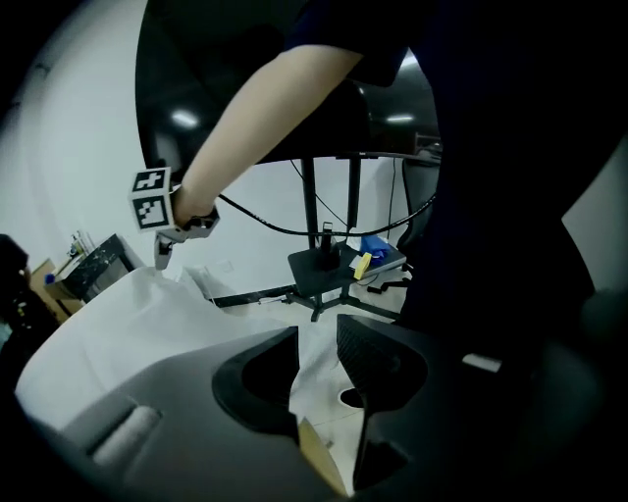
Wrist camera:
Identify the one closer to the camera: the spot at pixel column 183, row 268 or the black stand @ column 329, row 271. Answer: the black stand @ column 329, row 271
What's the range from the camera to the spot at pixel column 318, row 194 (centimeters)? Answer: 84.9 cm
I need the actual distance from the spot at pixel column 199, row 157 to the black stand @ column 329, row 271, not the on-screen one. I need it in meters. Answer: 0.497 m
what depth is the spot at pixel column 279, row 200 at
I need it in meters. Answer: 0.809 m
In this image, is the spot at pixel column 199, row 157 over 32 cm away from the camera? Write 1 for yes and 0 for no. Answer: 0
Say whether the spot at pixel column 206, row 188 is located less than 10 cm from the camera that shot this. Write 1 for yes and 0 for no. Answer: 0
